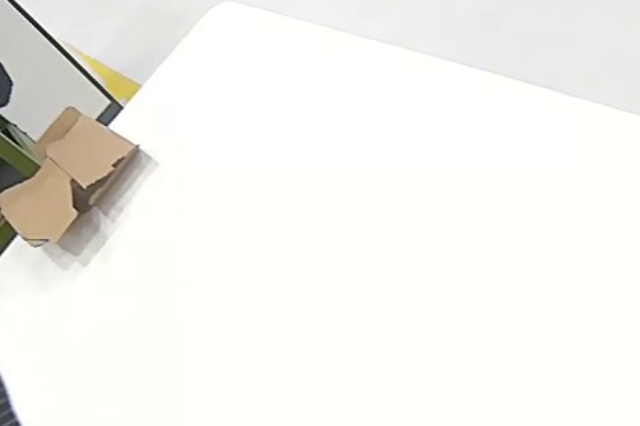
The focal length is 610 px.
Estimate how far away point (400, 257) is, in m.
0.41
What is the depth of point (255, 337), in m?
0.44
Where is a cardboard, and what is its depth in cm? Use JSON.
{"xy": [79, 151], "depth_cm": 64.3}
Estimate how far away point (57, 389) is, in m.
0.53
